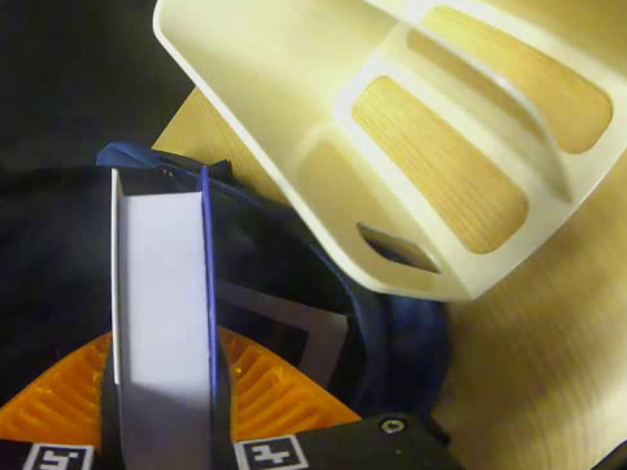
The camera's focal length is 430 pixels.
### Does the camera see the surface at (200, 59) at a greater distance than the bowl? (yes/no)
not in view

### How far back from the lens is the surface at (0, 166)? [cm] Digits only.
43.7

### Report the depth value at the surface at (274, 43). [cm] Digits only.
27.4

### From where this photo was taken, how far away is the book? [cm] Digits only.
11.7

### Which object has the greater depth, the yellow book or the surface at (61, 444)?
can't see any yellow book

